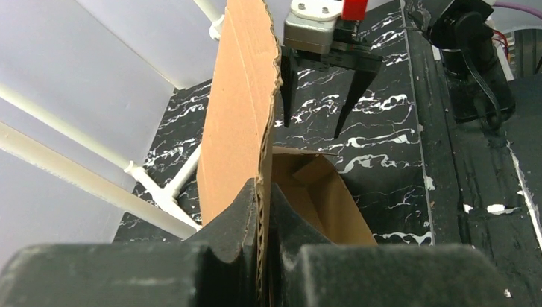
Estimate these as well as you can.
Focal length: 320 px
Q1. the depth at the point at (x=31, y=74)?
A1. 27.6in.

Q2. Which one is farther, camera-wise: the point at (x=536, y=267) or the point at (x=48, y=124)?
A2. The point at (x=48, y=124).

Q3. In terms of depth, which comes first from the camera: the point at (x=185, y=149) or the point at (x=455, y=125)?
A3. The point at (x=455, y=125).

